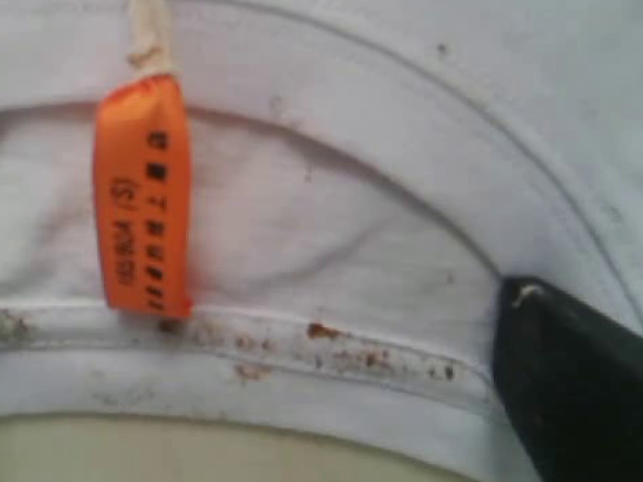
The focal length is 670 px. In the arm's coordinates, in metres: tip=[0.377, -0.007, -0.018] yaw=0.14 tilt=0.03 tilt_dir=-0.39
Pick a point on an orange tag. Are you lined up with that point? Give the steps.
Orange tag: pixel (147, 200)
Where the gripper would land: (232, 305)
Offset right in the image ≈ -0.014 m
Offset up in the image ≈ 0.027 m
Image right, in the arm's axes = (cos(yaw), sin(yaw)) = (cos(0.14), sin(0.14)) = (0.990, 0.140)
Image up, in the arm's axes = (-sin(yaw), cos(yaw)) = (-0.140, 0.990)
Move = offset right × image right + offset up × image up = -0.014 × (0.990, 0.140) + 0.027 × (-0.140, 0.990) = (-0.018, 0.025) m
New position = tip + move = (0.377, -0.007) + (-0.018, 0.025) = (0.359, 0.018) m
Length of the move = √((-0.018)² + 0.025²) = 0.031 m
Lined up (within 0.02 m)? 0.031 ≥ 0.02, so no
